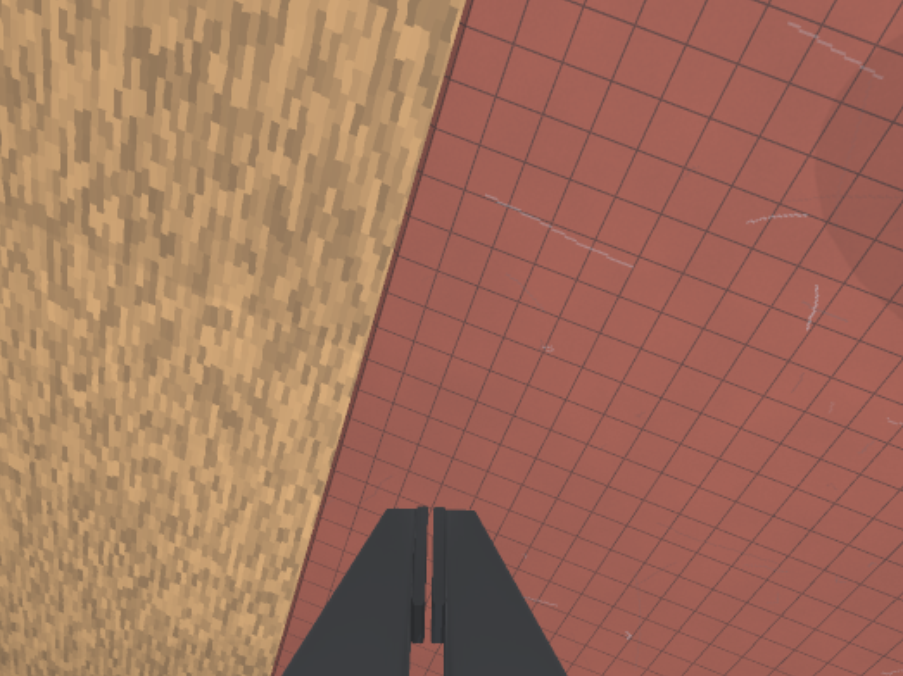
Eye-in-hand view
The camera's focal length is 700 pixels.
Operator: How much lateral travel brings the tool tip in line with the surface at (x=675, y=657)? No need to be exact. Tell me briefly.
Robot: Probably 8 cm to the right.
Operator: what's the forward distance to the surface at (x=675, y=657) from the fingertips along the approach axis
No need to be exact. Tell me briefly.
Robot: Around 9 cm forward.
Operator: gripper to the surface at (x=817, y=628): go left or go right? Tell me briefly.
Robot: Right, as far as I can tell.
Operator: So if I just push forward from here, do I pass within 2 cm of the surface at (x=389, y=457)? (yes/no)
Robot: No.
